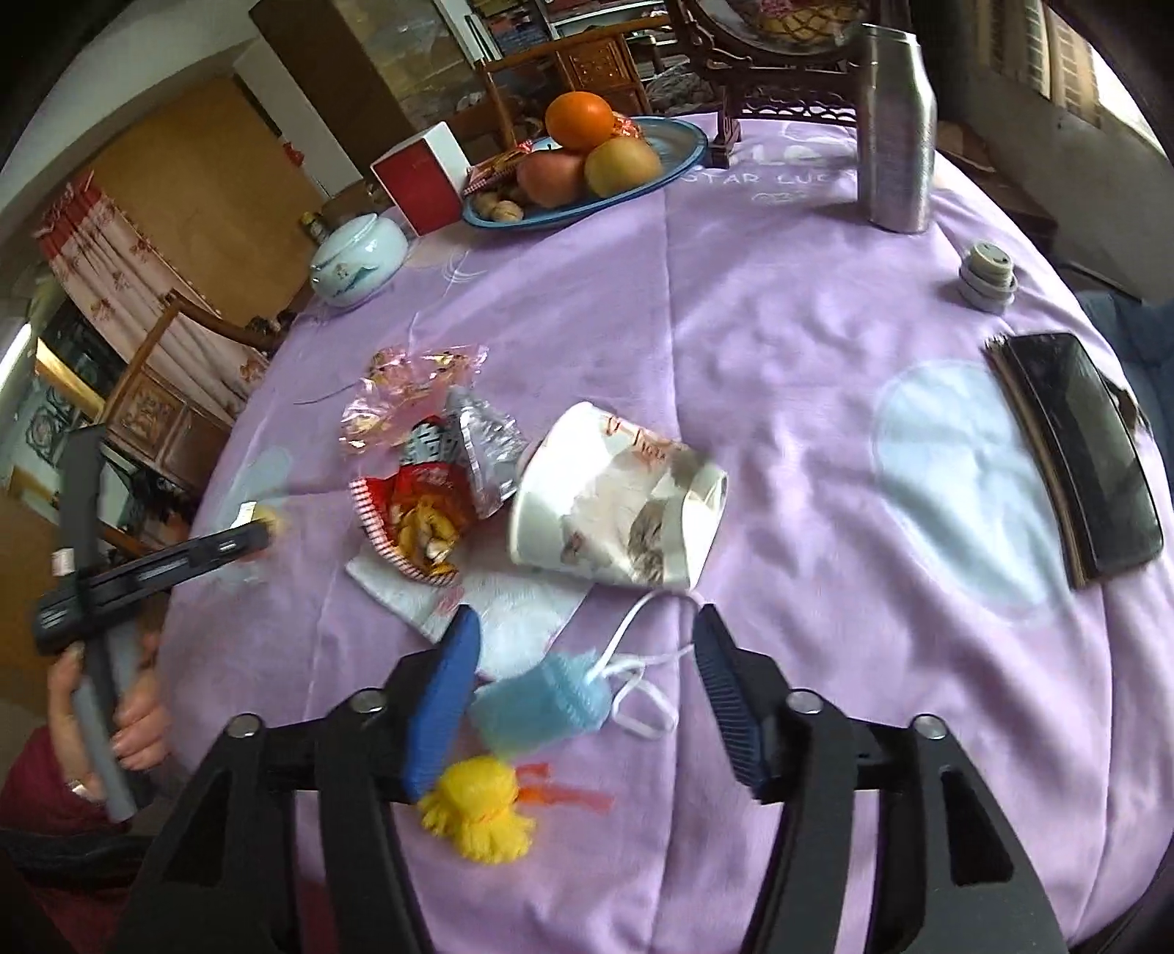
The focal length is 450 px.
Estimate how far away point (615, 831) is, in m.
0.16
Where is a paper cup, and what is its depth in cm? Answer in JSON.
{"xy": [621, 505], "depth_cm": 20.4}
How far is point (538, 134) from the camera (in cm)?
98.7
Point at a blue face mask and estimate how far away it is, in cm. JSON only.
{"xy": [564, 697], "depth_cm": 16.0}
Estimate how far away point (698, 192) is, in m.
0.37
